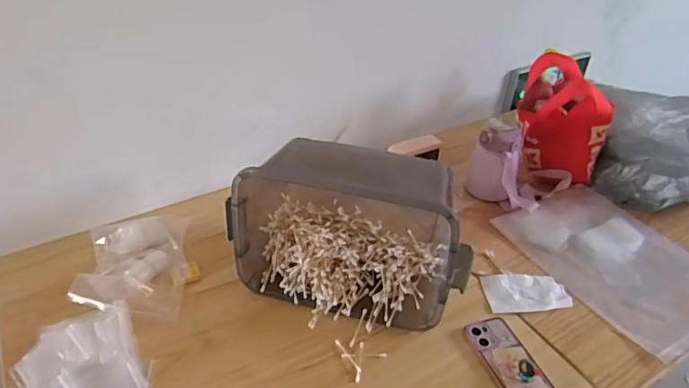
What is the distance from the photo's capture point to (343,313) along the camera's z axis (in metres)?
0.879

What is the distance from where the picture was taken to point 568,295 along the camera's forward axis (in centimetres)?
92.9

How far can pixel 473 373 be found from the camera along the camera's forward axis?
0.809 metres

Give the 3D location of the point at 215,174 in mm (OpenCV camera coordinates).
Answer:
(-279, -41, 1099)

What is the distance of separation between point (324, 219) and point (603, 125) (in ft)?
2.279

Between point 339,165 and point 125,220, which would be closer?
point 339,165

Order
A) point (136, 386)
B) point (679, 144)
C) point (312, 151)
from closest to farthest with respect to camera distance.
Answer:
point (136, 386) → point (312, 151) → point (679, 144)

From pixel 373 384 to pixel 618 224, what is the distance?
67.4 centimetres

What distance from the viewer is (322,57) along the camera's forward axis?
120.7cm

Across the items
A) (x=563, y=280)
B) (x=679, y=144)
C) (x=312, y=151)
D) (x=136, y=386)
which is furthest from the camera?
(x=679, y=144)

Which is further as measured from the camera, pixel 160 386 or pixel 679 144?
pixel 679 144

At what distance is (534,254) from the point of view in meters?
1.044

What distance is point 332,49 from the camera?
1.214 metres

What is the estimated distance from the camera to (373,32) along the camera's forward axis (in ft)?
4.125

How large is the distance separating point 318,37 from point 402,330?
2.292 ft

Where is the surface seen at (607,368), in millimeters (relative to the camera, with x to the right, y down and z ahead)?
(431, 286, 830)

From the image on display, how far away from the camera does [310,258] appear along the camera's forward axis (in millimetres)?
933

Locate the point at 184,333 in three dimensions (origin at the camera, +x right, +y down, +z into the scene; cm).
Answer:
(-26.9, 23.5, 85.2)

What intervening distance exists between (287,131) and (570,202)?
0.668m

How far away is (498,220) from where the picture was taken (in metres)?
1.197

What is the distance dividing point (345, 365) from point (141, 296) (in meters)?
0.374

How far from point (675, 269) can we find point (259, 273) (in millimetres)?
852
